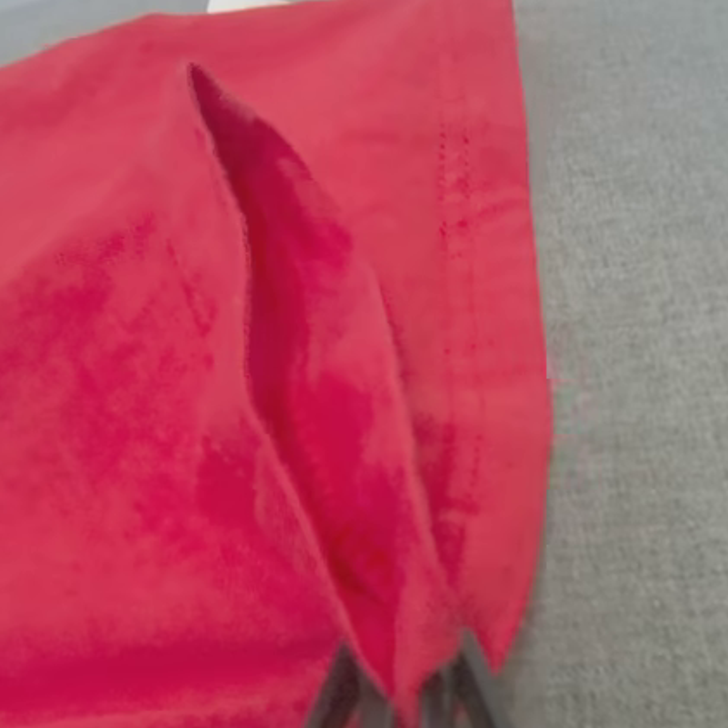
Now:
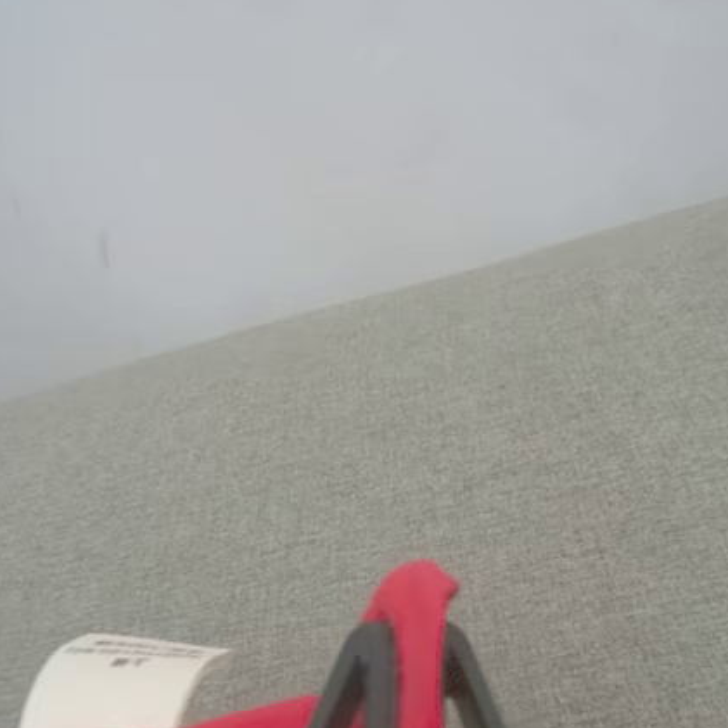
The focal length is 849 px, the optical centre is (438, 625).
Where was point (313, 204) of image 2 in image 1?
out of view
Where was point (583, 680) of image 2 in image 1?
[597, 153]
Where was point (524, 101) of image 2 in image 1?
out of view
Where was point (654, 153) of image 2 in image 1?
out of view
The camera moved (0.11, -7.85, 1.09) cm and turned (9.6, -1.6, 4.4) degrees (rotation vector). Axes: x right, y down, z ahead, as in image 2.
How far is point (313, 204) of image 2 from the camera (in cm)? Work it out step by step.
Same point in image 1: out of view, so can't triangulate
Estimated depth ≈ 43.9 cm
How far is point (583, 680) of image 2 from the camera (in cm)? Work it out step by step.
Same point in image 1: (597, 153)
Lens distortion: small
Corrected for the turn = (597, 153) rotated by (-9.6, 1.6, -4.4) degrees = (580, 312)
Parallax in y = 312 - 680 = -368 px
Pixels from centre = 312 - 625 = -313 px
Depth = (focal length * move down - pixels from centre * move ahead) / parallax = (849 * (-7.85) - (-313) * 1.09) / (-368) = (-6664.65 - (-341.17)) / (-368) = -6323.48 / (-368) = 17.2 cm
